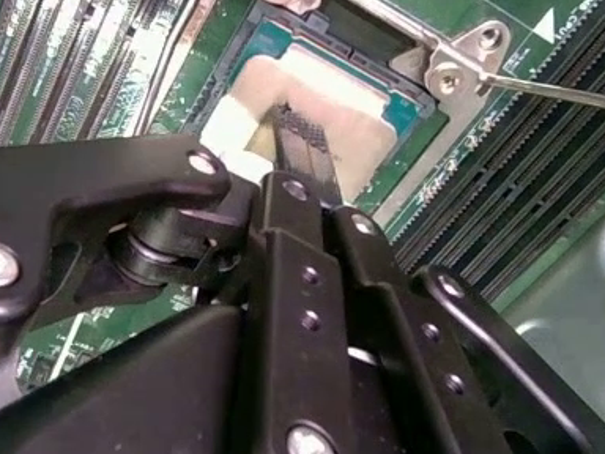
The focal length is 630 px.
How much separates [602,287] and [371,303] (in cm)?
10.2

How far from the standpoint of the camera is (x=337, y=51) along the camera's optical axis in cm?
14.5

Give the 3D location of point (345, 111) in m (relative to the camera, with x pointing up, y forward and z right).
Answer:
(0.028, 0.151, 0.010)

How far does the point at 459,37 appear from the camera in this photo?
14.9cm

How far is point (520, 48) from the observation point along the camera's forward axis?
0.500 feet

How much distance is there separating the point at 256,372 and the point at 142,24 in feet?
0.322

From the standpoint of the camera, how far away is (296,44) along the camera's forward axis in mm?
142

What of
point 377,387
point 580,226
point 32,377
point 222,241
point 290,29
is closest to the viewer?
point 377,387

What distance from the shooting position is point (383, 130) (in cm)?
15.4

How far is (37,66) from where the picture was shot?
142mm

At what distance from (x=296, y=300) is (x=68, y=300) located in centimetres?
3.9

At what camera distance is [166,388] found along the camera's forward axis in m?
0.069

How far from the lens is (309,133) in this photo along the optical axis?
14.9 cm

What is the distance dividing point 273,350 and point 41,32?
10.4 centimetres

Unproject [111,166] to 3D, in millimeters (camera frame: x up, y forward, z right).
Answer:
(10, 96, -30)

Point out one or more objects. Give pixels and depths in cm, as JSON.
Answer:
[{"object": "cpu", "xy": [350, 104], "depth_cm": 15.0}]

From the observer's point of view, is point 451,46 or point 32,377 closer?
point 451,46

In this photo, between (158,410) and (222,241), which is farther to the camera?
(222,241)
